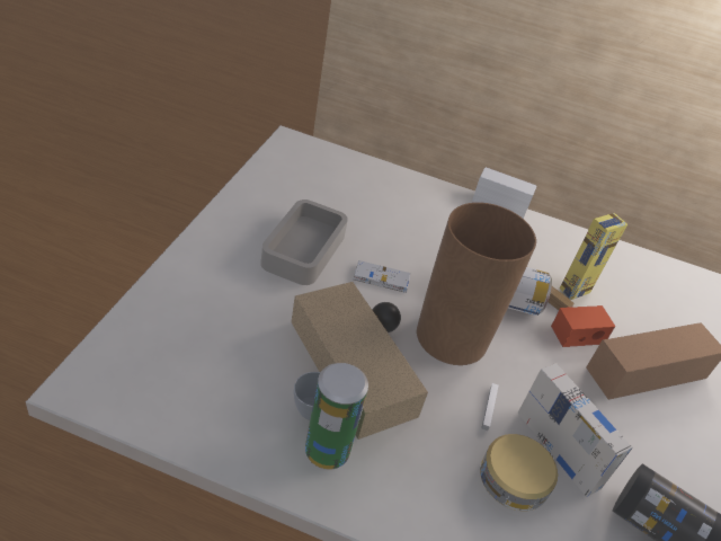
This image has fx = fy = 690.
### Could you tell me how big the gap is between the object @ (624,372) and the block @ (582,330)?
1.3 inches.

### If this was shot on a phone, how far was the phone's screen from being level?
48 deg.

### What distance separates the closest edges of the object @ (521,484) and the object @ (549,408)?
0.9 inches.

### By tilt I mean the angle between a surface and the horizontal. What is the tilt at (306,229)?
0 deg.

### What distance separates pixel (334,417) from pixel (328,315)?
7.9 inches.

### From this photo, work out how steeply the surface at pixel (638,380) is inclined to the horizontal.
90 deg.

